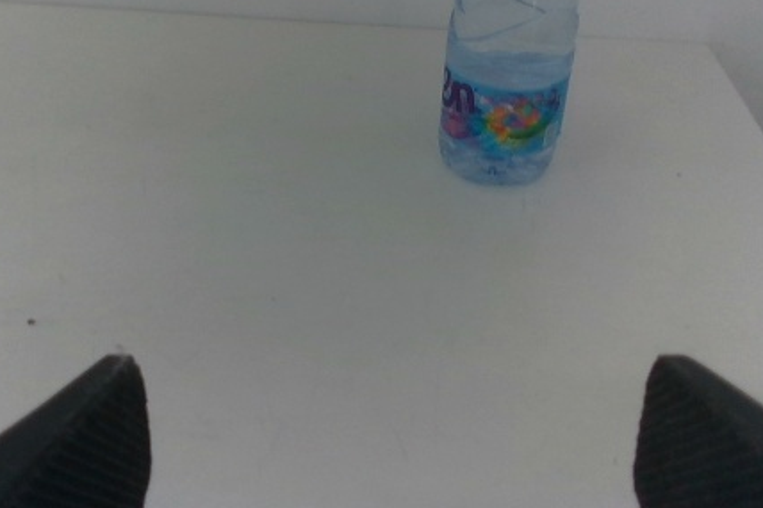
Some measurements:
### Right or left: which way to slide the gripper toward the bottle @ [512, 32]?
Right

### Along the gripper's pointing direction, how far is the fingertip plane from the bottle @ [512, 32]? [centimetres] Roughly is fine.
29 centimetres

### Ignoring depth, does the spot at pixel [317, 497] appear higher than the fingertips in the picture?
No

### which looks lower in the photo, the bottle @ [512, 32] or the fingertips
The fingertips

